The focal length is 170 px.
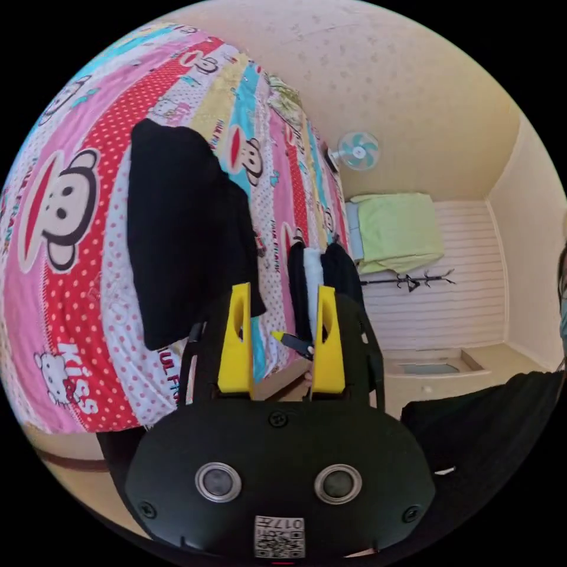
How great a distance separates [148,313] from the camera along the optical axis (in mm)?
177

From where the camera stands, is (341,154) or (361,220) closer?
(341,154)

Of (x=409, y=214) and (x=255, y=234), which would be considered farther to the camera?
(x=409, y=214)

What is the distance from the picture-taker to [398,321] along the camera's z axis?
2.134 meters

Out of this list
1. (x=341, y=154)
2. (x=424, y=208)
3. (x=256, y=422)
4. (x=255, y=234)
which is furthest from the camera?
(x=424, y=208)

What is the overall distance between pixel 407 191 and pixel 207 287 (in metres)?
2.613

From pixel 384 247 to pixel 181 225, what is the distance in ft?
7.278

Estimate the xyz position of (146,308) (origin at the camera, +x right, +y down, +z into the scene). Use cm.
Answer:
(-18.6, 2.6, 17.6)

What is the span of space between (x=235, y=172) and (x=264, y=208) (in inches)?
5.36

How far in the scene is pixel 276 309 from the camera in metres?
0.454

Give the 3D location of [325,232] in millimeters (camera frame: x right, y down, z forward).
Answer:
(207, -295, 823)

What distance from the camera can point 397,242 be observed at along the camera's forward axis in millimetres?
1799

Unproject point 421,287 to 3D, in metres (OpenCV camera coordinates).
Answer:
(1.951, -0.018, 1.918)

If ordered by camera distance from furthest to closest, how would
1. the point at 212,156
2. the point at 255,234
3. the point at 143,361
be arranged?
the point at 255,234 → the point at 212,156 → the point at 143,361

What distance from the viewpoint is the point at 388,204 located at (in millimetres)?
1778

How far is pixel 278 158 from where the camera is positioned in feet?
1.719

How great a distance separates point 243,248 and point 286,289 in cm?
20.2

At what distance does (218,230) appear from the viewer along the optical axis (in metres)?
0.284

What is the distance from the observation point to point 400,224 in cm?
174.9

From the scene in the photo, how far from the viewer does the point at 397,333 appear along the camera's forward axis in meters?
2.147

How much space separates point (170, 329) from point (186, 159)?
0.927ft

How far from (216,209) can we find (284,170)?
17.13 inches

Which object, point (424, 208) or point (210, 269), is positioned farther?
point (424, 208)
